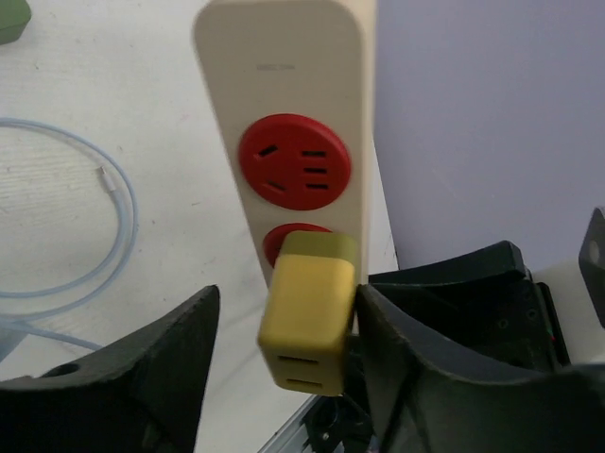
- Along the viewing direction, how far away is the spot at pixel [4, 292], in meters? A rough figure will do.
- 0.24 m
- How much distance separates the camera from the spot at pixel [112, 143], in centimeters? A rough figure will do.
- 30 cm
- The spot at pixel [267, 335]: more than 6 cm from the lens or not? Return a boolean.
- true
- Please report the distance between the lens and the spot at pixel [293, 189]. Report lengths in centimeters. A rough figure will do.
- 11 cm
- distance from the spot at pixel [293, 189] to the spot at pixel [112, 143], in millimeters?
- 245 mm
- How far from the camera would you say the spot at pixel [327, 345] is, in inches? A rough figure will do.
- 4 in
